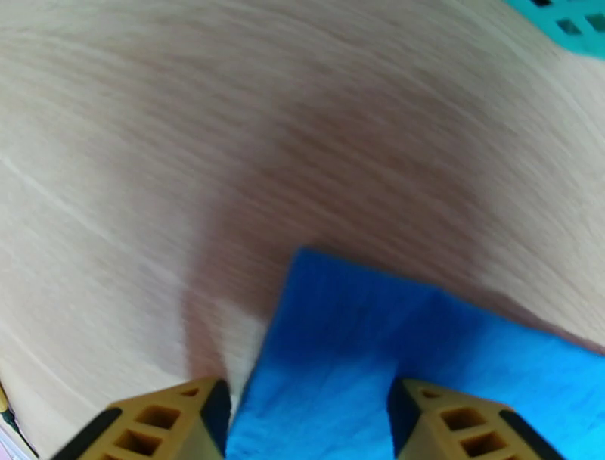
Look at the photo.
- lens-to-point at x=314, y=228 distance: 8 cm
- the point at x=91, y=338 depth: 9 cm
- dist the point at x=314, y=228 to the point at x=138, y=197: 5 cm
- distance between the point at x=226, y=238 and the point at x=178, y=90: 4 cm
- camera depth of the point at x=226, y=238: 8 cm
